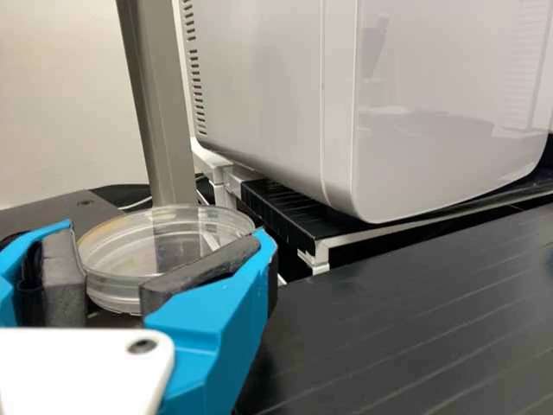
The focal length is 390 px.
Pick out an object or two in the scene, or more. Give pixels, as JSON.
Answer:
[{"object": "petri dish", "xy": [165, 246]}]

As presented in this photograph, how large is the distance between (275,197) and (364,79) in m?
0.170

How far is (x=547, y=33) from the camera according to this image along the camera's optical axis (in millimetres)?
343

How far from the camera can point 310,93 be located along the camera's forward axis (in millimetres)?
290

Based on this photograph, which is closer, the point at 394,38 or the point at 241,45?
the point at 394,38

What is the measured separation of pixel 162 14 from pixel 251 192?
0.208 m

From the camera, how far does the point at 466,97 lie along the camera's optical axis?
31.1 cm

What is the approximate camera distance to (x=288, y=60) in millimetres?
308

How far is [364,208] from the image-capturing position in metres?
0.291

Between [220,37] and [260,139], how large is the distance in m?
0.124

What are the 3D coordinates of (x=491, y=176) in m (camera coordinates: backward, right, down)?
(-0.363, 0.202, -0.026)

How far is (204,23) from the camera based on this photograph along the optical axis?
17.31 inches

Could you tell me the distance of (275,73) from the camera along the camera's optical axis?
329 mm

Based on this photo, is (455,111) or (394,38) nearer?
(394,38)

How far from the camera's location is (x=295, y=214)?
0.346 metres

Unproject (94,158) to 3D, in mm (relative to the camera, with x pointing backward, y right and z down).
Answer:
(-954, -437, -113)

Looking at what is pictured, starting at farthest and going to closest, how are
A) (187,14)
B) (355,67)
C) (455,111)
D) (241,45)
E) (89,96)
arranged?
(89,96) → (187,14) → (241,45) → (455,111) → (355,67)

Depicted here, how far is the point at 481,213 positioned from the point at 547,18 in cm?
17.8
